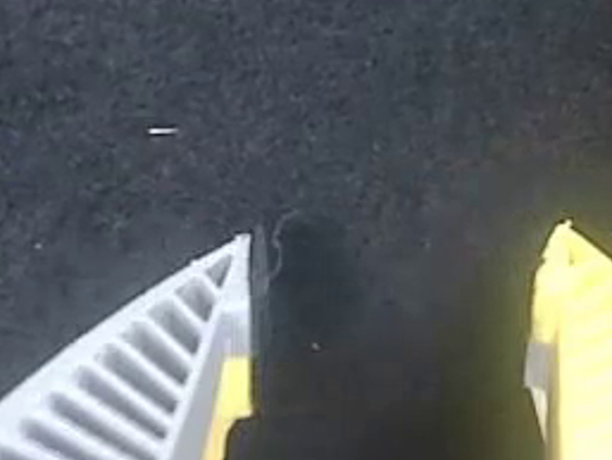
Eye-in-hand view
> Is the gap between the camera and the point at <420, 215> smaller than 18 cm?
Yes
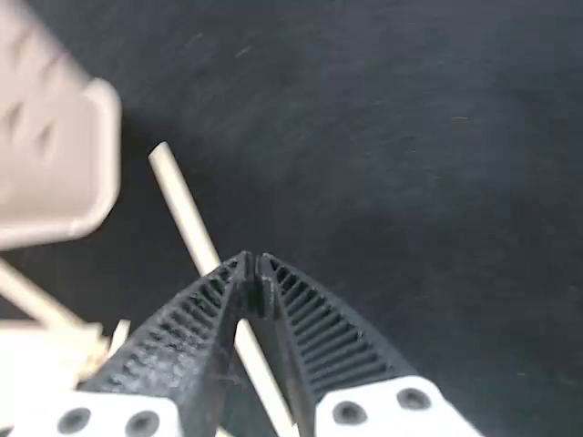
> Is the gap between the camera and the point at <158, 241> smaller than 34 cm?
Yes
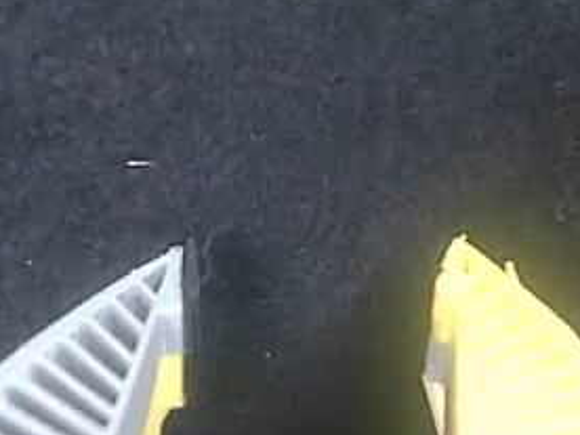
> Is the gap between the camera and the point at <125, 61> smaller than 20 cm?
Yes
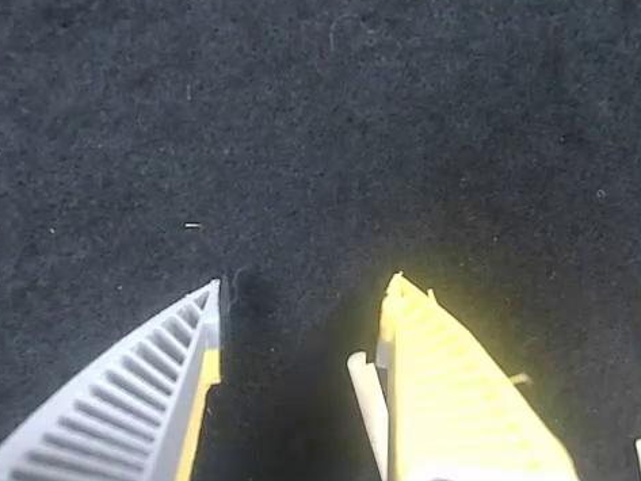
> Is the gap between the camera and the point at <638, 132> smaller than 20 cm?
Yes
